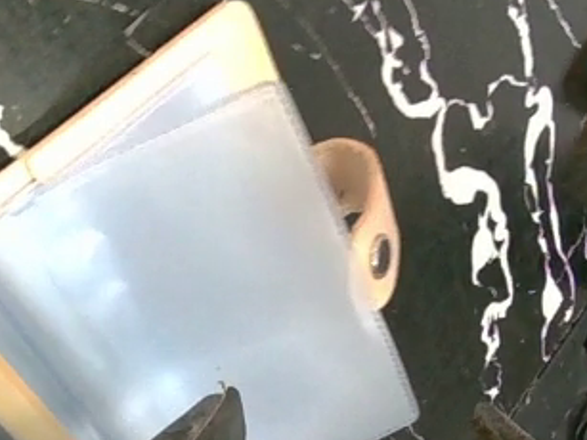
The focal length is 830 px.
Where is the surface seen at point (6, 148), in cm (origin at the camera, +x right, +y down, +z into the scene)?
(-4.9, -1.2, 14.8)

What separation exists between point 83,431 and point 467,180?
5.61 inches

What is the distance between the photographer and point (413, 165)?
0.233m

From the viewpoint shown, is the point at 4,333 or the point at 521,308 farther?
the point at 521,308

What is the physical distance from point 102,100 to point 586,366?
10.57 inches

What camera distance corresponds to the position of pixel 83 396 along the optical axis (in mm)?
161

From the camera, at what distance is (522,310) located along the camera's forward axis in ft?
0.980

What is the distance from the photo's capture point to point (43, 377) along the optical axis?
0.507 ft

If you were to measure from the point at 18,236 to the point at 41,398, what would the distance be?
31 millimetres

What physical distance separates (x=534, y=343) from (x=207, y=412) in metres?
0.212

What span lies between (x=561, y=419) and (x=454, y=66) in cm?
18.2

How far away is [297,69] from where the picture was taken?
19.4 centimetres

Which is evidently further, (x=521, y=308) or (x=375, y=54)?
(x=521, y=308)

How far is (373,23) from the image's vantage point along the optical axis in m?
0.210

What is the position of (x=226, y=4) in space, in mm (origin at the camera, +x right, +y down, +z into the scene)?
(-13, -43, 173)

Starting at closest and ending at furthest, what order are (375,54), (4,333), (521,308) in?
(4,333) < (375,54) < (521,308)

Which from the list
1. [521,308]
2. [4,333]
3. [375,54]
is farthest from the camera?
[521,308]

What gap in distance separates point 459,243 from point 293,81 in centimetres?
9.2

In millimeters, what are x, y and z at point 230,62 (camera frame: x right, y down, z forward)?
(-12, -31, 174)

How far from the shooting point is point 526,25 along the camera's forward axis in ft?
0.855

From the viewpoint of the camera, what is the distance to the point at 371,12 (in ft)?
0.685

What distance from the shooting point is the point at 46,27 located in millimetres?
150
